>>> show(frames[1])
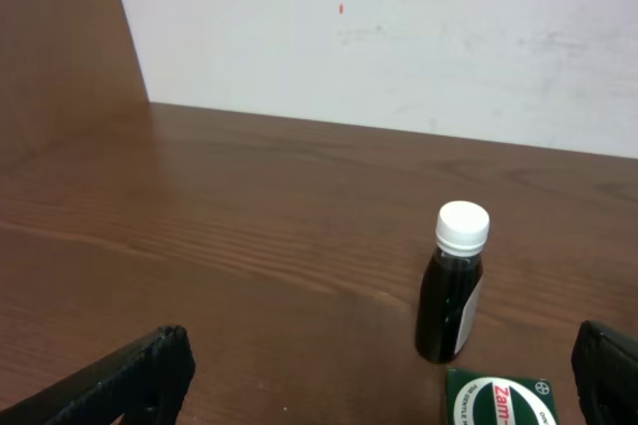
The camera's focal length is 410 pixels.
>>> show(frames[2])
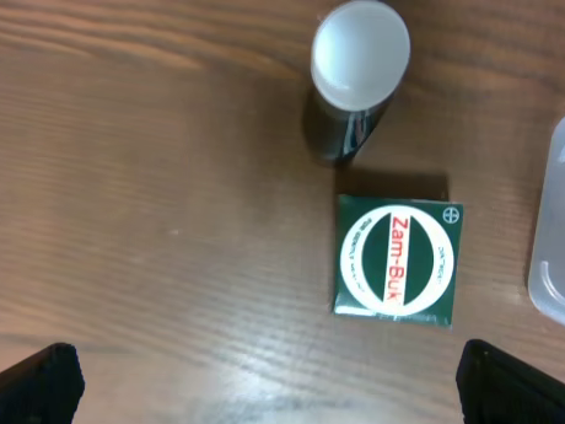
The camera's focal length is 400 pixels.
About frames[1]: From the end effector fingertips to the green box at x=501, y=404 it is 169 mm.
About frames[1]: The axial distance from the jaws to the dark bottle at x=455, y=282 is 127 mm.
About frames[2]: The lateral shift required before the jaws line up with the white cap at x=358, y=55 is 31 mm right.
